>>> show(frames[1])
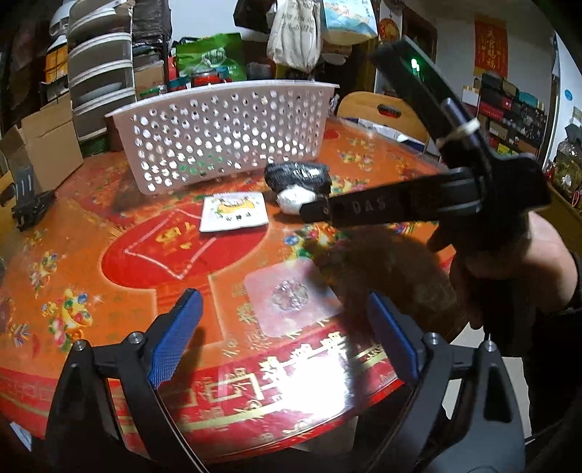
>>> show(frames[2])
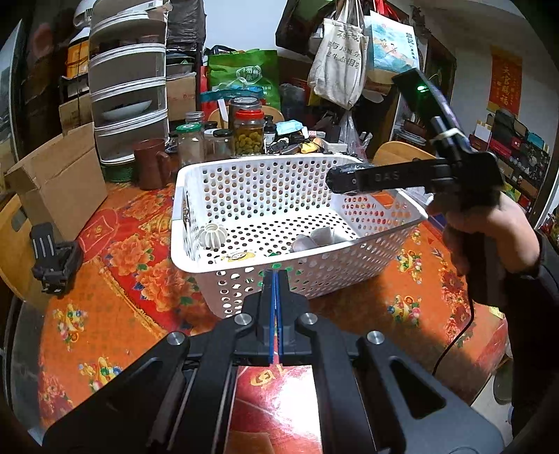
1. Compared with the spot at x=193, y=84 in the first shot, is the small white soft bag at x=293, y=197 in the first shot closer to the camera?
yes
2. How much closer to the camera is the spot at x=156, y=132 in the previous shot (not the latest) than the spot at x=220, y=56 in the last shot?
66.0 cm
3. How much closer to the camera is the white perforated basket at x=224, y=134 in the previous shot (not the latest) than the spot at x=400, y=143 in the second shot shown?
47.8 cm
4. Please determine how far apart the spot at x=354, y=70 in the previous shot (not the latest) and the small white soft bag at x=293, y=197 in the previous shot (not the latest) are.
121.9 cm
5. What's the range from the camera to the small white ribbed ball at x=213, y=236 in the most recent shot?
32.1 cm
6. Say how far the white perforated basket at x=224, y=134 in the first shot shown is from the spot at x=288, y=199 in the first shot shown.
11.3 cm
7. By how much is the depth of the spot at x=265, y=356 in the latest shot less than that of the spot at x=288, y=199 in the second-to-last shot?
14.9 cm
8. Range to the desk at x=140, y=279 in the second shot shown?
27.1 cm
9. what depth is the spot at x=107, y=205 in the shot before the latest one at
25.0 cm
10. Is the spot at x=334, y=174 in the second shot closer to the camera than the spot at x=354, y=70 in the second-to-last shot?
yes
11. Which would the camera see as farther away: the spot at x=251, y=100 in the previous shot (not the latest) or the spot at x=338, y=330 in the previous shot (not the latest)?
the spot at x=251, y=100 in the previous shot (not the latest)
